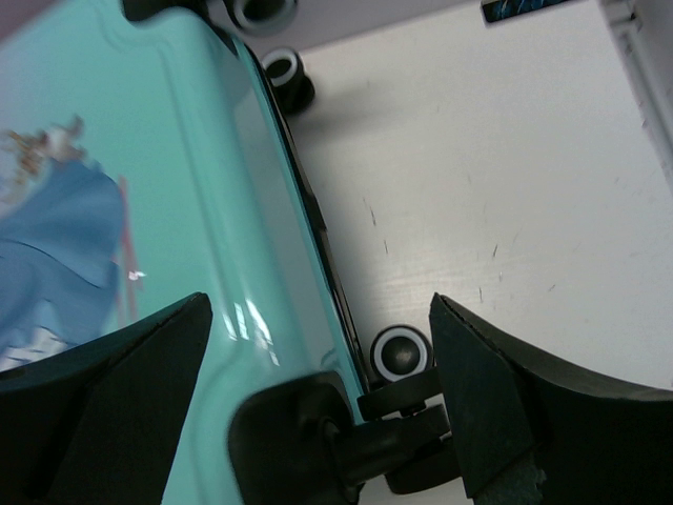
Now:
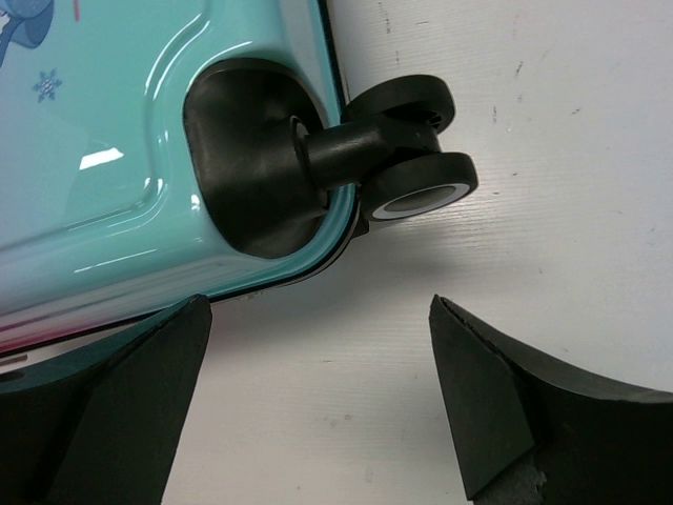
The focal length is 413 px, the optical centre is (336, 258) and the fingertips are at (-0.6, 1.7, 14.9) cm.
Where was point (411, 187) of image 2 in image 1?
[429, 478]
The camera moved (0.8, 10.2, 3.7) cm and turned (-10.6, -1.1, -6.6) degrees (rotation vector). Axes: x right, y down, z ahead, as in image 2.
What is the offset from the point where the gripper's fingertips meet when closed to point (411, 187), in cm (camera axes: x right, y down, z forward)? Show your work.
In image 1: (429, 478)
Lens distortion: small
Without the rotation = (429, 478) rotated by (10.6, 1.1, 6.6) degrees = (410, 397)
Parallax in y = 397 - 187 = 210 px
Pixels from centre = 397 - 258 = 139 px
Depth = (focal length · move down - pixels from centre · move ahead) / parallax = (413 · 10.2 - 139 · 3.7) / 210 = (4212.6 - 514.3) / 210 = 3698.3 / 210 = 17.6 cm
Right of the camera = (x - centre x) · depth / focal length = (411 - 336) · 17.6 / 413 = 3.2 cm
Down from the camera = (y - centre y) · depth / focal length = (187 - 258) · 17.6 / 413 = -3.0 cm
Offset = (right, down, depth) - fingertips = (3.2, -3.0, 17.6) - (-0.6, 1.7, 14.9) = (3.8, -4.7, 2.7) cm
Between the fingers? no
